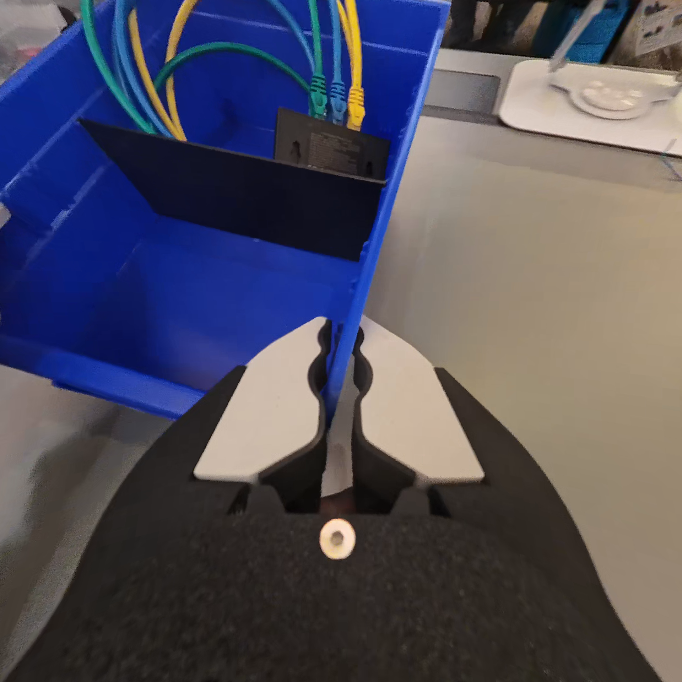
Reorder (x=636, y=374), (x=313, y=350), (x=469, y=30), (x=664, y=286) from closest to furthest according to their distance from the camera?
1. (x=313, y=350)
2. (x=636, y=374)
3. (x=664, y=286)
4. (x=469, y=30)

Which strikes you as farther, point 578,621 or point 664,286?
point 664,286

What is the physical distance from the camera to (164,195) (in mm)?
221

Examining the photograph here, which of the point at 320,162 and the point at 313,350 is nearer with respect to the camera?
the point at 313,350

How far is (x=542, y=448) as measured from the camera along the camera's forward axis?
185 mm

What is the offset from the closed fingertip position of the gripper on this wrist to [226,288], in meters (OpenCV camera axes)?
(-0.089, -0.031, 0.082)

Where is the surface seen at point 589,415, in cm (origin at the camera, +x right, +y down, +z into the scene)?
(16.7, 5.0, 19.3)

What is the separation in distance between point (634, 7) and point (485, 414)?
1.923 m

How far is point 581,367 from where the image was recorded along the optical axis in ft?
0.681

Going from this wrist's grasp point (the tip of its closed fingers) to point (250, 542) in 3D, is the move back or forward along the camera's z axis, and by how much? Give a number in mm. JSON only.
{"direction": "back", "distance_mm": 95}

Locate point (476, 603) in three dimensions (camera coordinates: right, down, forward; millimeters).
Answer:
(20, 39, 42)

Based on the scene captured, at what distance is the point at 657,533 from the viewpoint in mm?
163

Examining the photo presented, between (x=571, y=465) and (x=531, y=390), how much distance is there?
0.162 feet

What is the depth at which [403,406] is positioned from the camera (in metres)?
0.080

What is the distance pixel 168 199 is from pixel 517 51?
259.2 centimetres

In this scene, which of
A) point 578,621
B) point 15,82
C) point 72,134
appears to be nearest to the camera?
point 578,621

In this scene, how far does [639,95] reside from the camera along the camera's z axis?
1.094 ft

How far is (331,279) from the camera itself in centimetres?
22.8

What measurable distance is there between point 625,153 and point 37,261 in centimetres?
53.1

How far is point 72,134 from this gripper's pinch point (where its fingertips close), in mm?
209

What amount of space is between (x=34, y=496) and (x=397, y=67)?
0.398 metres

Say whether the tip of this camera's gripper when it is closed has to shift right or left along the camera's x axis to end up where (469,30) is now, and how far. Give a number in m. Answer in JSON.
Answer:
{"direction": "right", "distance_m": 0.681}

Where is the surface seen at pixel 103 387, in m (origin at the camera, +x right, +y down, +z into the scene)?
(-0.117, 0.023, 0.141)

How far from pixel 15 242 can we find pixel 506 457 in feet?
0.855

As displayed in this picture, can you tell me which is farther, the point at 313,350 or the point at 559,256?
the point at 559,256

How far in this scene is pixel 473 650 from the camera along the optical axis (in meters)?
0.038

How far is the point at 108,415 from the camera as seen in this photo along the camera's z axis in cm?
20.7
